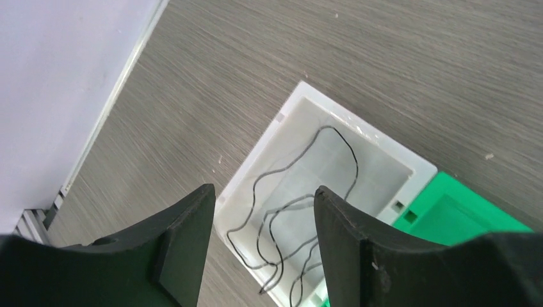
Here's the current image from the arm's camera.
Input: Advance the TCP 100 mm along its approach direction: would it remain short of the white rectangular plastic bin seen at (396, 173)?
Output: no
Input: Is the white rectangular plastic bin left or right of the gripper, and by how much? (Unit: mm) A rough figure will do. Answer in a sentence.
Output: The horizontal offset in the image from the tool tip to the white rectangular plastic bin is 122 mm right.
